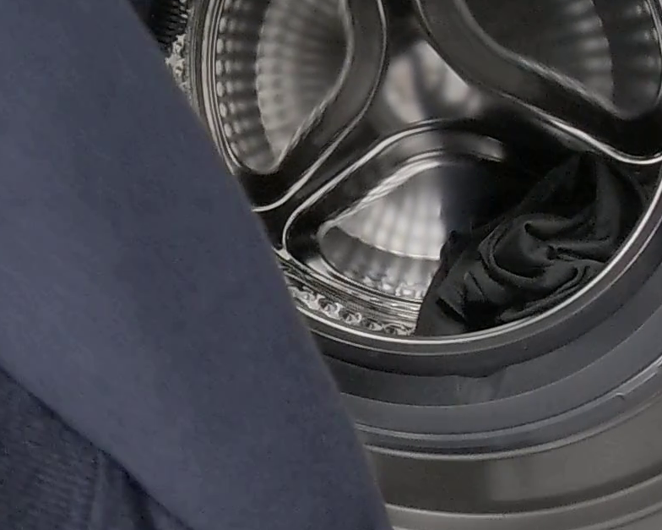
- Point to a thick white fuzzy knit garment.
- no thick white fuzzy knit garment in this image
